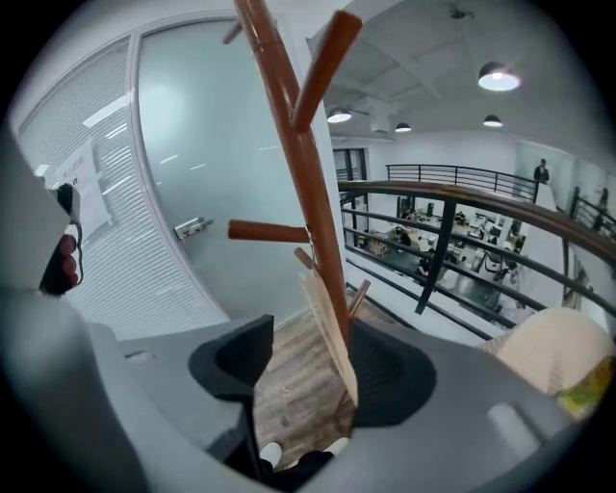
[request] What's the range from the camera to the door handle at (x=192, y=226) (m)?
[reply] Approximately 0.664m.
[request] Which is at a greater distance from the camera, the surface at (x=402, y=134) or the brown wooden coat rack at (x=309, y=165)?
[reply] The surface at (x=402, y=134).
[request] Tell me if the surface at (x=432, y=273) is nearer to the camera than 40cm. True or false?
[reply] False.
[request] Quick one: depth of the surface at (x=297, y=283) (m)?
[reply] Approximately 1.202m.
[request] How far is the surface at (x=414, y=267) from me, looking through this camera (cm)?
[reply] Approximately 481.3cm.
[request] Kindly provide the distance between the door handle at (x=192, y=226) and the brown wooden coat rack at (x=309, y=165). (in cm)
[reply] Approximately 81.7cm.
